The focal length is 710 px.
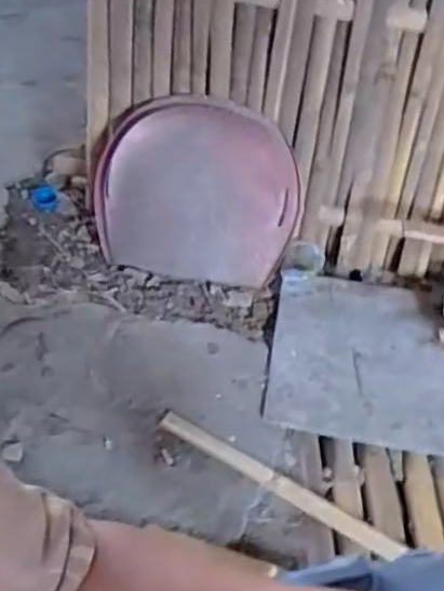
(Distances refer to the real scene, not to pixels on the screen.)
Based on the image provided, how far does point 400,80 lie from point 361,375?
622mm

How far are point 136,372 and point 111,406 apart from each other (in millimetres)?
91

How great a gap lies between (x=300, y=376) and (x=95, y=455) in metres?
0.430

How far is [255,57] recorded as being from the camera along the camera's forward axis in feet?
4.968

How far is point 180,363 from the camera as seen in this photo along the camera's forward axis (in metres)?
1.421

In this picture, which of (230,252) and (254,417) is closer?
(254,417)

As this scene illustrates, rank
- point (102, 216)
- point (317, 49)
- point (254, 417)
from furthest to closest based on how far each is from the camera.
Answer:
point (102, 216), point (317, 49), point (254, 417)

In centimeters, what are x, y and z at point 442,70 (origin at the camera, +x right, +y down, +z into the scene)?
(46.0, -46.9, 145.4)

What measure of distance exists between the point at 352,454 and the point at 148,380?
407 mm

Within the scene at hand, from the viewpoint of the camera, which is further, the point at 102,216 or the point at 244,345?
the point at 102,216

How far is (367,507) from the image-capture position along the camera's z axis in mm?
1294

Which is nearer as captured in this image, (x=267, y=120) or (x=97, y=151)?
(x=267, y=120)

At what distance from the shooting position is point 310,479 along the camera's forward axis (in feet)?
4.265

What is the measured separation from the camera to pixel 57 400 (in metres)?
1.322

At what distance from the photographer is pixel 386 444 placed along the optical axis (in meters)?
1.352

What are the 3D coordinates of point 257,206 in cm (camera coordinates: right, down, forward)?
(7.9, -19.7, 156.9)

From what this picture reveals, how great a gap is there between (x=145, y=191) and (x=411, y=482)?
0.826m

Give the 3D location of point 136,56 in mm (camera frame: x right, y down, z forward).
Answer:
(-197, -550, 1627)

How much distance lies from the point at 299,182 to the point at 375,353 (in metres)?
0.404

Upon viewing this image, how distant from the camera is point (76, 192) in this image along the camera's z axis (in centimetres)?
178.4

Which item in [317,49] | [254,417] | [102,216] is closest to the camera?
[254,417]

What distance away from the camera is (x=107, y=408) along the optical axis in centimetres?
132.0

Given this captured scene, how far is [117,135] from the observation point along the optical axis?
1584 mm
